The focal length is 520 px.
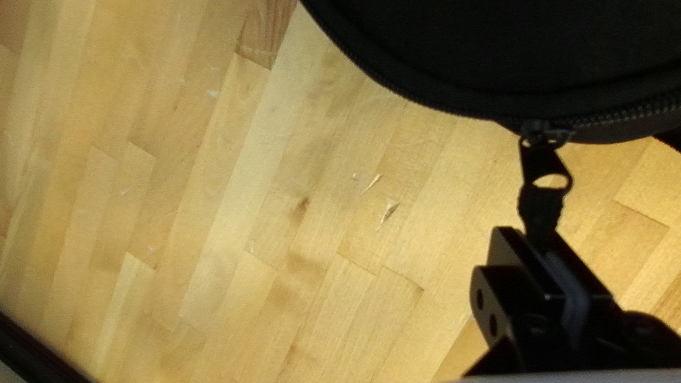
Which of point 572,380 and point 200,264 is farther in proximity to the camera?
point 200,264

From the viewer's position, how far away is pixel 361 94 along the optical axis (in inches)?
11.56

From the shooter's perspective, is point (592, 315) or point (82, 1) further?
point (82, 1)

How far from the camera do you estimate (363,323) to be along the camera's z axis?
1.007 feet

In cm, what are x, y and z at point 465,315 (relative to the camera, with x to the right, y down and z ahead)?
(7.0, 6.9, 28.5)

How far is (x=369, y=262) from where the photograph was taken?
0.30m

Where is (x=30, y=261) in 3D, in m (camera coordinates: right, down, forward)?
(-0.248, 0.056, 0.401)

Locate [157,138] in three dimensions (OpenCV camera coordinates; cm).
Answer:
(-12.3, -3.6, 34.5)

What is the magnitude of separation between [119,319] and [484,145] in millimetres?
286

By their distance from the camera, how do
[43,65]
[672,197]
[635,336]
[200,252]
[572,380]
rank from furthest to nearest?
1. [43,65]
2. [200,252]
3. [672,197]
4. [635,336]
5. [572,380]

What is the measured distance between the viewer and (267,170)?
319mm

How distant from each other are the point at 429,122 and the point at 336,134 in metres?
0.05

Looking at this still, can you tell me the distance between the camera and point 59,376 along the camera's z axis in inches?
15.05

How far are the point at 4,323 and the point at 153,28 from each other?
0.899ft

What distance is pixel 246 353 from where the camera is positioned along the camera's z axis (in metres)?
0.34

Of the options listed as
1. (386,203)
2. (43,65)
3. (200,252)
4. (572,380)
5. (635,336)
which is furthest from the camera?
(43,65)

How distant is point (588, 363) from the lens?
0.12 meters

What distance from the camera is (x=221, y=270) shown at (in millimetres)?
339

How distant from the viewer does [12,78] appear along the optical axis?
38.6 cm

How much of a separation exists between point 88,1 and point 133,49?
1.94 inches

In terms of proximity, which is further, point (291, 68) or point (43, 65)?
point (43, 65)

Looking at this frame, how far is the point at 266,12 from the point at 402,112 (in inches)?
3.98

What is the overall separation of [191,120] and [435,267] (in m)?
0.18
